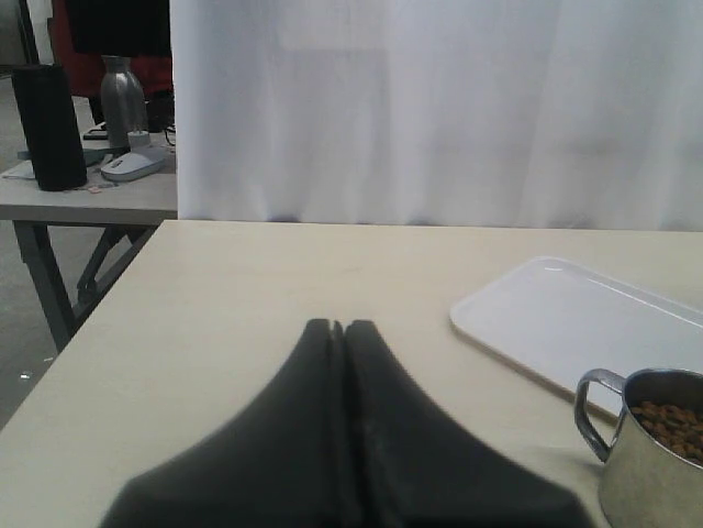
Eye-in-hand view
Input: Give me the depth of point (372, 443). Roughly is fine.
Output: 7 cm
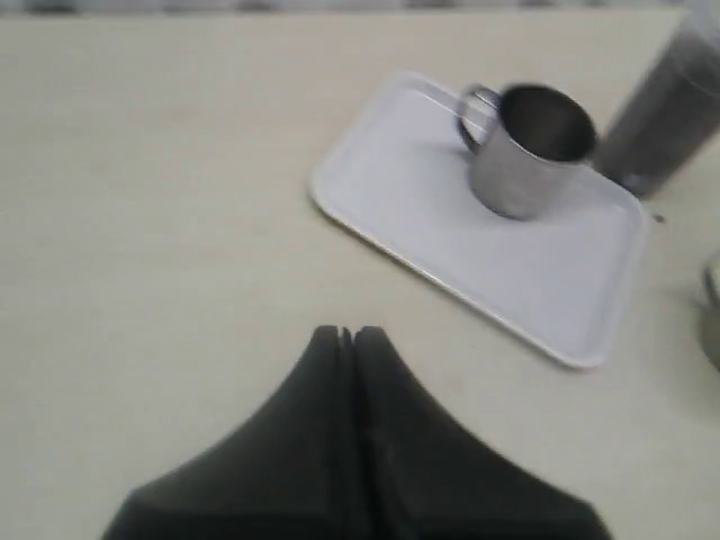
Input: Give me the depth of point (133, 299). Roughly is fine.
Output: 41 cm
